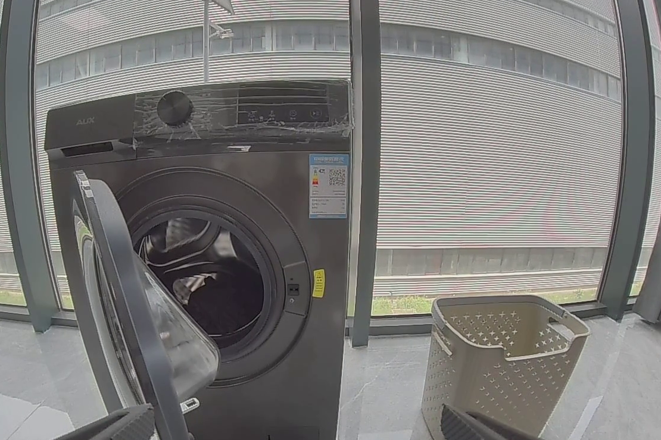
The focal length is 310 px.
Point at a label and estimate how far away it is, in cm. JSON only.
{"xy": [326, 169], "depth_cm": 50.2}
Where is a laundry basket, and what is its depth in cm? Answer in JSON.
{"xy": [505, 353], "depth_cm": 54.2}
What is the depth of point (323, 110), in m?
0.471
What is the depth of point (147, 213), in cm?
53.5
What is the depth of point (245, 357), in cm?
61.3
